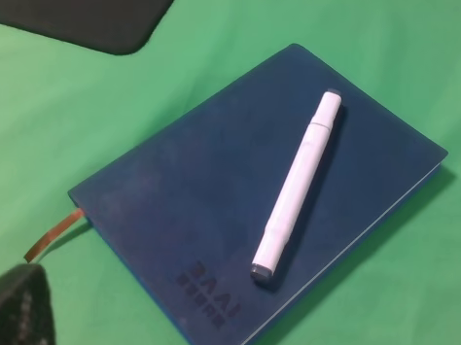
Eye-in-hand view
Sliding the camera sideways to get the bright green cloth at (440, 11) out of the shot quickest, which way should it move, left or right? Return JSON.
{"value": "left"}
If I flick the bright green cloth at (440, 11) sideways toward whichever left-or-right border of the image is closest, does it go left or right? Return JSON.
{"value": "right"}
